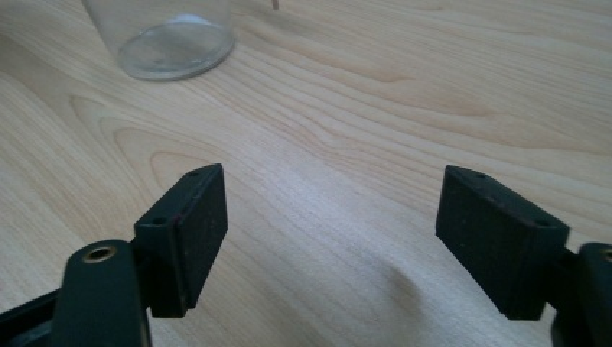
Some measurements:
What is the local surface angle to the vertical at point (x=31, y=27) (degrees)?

Approximately 90°.

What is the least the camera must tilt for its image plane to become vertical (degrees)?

Approximately 53°.

